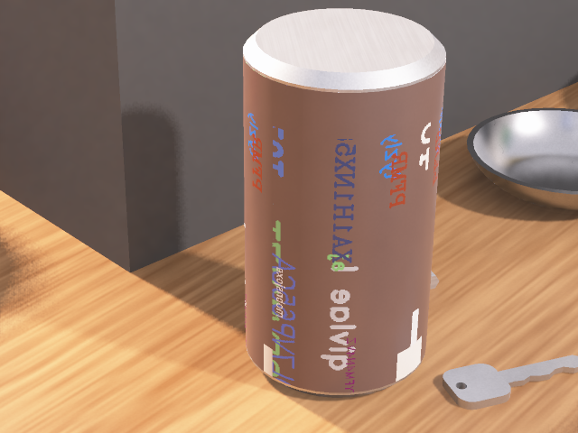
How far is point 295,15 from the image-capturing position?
17.55 inches

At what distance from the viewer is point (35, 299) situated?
1.691ft

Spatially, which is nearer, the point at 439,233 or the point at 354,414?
the point at 354,414

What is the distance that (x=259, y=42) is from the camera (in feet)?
1.389

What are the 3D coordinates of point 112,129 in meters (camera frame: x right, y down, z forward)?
(-0.068, -0.034, 0.508)

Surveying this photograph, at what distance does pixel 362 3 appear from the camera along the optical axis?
1.873 ft

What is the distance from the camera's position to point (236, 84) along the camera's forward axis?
21.10 inches

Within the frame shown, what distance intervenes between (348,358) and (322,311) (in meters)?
0.021

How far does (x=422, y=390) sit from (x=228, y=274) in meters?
0.106

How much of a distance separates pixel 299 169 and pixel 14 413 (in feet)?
0.432

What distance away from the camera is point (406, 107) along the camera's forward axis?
409mm

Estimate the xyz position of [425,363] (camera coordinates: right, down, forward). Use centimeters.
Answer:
(5.0, 5.4, 47.9)

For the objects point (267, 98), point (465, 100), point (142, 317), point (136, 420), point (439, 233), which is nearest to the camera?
point (267, 98)

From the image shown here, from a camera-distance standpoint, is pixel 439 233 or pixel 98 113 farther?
pixel 439 233

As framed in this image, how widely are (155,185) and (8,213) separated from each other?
0.286ft

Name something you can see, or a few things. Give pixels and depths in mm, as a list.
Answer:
- key (497, 384): 462 mm

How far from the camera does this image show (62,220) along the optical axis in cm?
56.1

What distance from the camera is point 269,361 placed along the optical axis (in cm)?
46.0
